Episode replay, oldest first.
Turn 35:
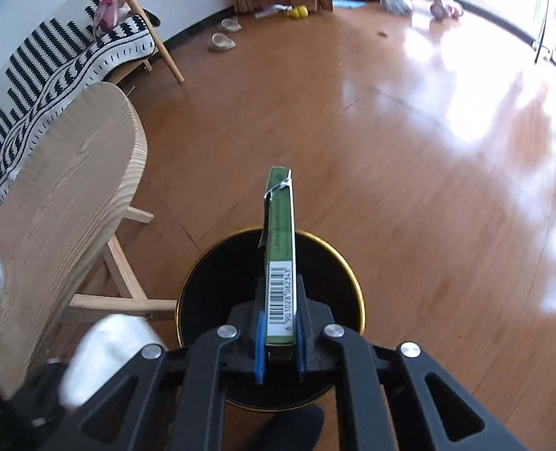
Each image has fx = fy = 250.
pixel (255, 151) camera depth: 0.719 m
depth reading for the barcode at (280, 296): 0.096 m
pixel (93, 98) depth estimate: 0.272 m
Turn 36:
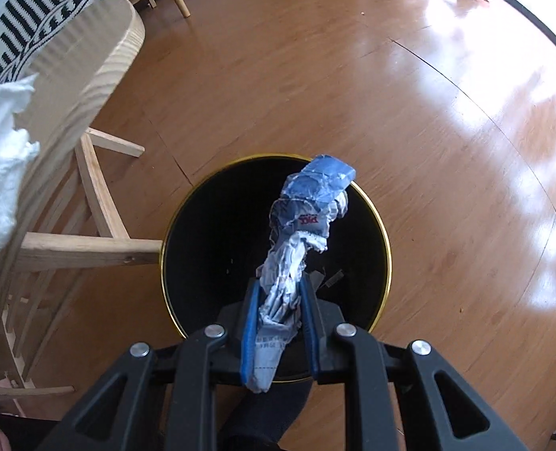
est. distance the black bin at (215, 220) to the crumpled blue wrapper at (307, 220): 0.222 m
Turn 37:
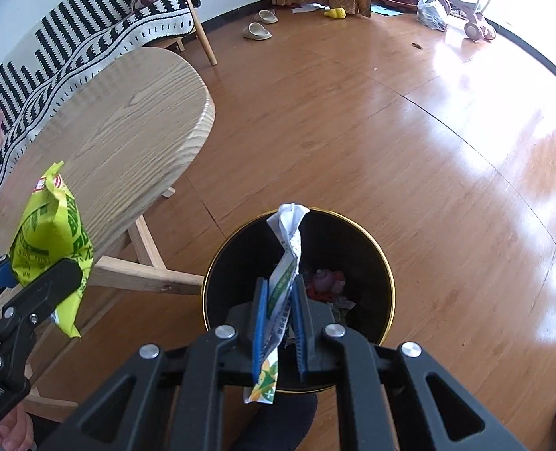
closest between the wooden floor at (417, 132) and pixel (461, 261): pixel (461, 261)
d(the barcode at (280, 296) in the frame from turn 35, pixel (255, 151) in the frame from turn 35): 0.676 m
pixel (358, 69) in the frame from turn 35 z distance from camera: 0.811 m
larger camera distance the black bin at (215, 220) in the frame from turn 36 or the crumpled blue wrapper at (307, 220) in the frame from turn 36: the black bin
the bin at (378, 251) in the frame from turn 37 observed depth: 0.284 m
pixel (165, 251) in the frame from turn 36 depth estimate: 0.253 m
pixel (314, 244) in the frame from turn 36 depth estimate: 0.122 m
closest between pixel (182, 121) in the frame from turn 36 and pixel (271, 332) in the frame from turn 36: pixel (271, 332) in the frame from turn 36
